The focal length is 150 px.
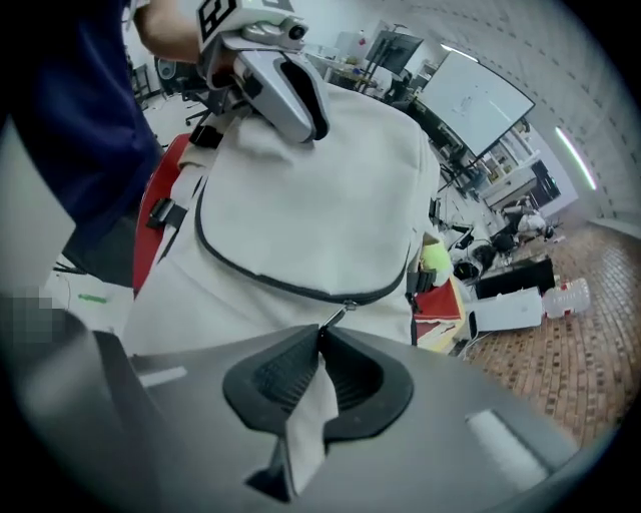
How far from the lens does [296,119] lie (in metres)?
0.11

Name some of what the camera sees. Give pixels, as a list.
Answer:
- metal slider [347, 304]
